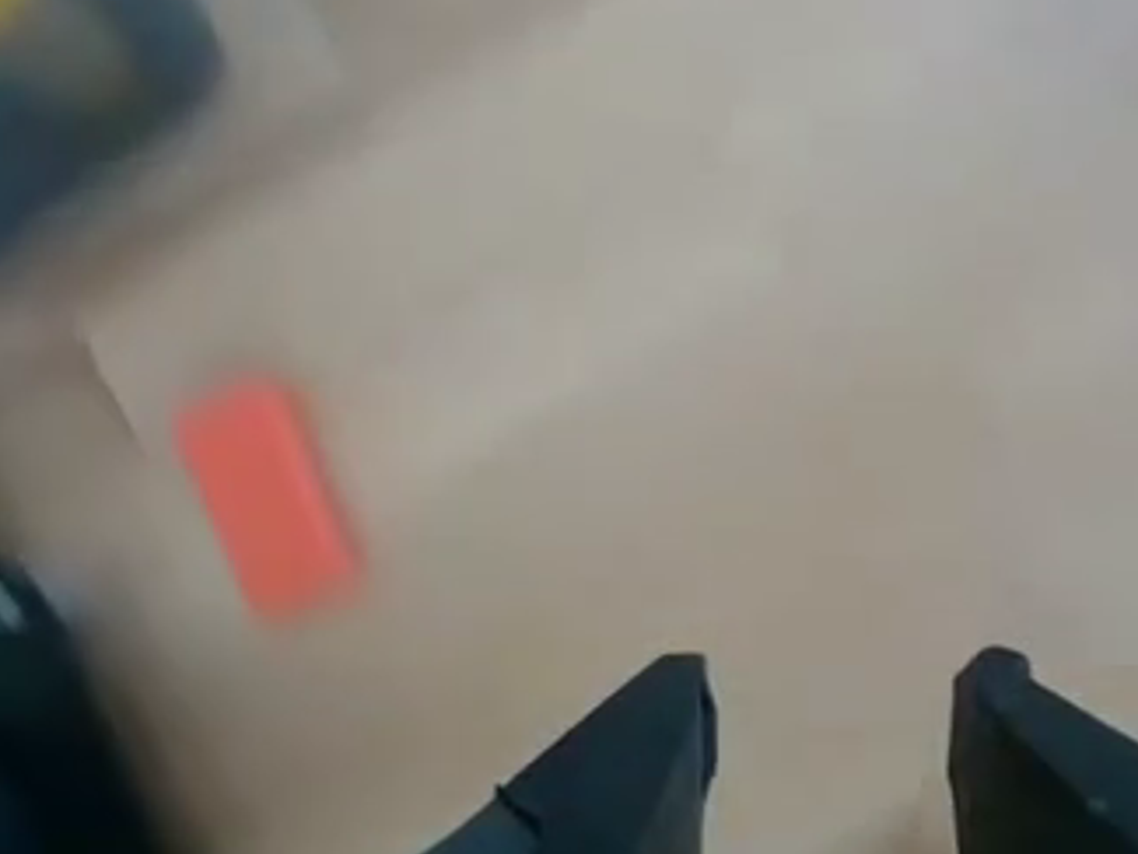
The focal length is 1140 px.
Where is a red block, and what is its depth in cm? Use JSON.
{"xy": [267, 495], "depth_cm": 30.4}
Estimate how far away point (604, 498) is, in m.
0.307
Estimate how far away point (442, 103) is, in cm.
31.5
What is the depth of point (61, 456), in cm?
32.2
